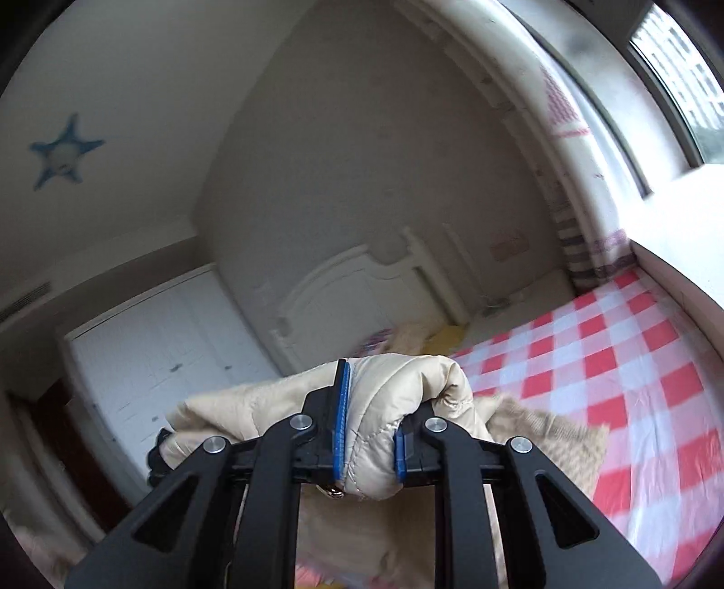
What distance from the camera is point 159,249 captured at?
2.320 metres

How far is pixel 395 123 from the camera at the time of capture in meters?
1.208

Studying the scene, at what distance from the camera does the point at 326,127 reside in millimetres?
1416

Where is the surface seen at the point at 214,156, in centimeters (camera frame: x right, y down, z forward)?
(-138.1, -134.1, 210.8)

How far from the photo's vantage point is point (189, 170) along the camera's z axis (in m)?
2.051

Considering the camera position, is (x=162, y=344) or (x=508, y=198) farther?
(x=162, y=344)

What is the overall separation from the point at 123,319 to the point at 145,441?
111.8cm

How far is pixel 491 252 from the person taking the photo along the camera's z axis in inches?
48.54

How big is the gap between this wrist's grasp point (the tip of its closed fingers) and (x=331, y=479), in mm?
67

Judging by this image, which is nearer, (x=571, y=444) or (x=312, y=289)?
(x=571, y=444)

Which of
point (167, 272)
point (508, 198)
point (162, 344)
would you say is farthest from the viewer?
point (167, 272)

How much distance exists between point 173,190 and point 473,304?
9.026 ft

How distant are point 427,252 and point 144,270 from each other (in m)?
2.834

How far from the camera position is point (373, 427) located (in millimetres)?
78

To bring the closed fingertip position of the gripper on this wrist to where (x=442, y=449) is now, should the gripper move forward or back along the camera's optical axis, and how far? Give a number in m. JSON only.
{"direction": "back", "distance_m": 0.064}

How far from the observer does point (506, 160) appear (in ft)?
3.321

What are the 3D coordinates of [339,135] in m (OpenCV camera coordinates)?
(-0.128, -0.933, 1.397)

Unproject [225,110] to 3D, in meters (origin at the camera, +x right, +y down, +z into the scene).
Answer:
(-1.099, -1.517, 1.672)

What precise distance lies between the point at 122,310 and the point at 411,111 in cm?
279.4

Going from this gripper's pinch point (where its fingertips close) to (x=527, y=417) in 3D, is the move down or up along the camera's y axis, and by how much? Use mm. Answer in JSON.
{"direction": "down", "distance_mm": 147}

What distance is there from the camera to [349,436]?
0.260 feet

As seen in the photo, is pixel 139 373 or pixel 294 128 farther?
pixel 139 373

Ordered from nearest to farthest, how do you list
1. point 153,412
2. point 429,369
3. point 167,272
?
point 429,369
point 153,412
point 167,272

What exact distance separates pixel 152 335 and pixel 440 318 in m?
2.424

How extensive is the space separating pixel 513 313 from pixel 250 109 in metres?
2.211

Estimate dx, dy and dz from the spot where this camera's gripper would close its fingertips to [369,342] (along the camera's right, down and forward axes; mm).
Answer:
(47, 230, 1610)

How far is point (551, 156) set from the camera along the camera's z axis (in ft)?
1.439
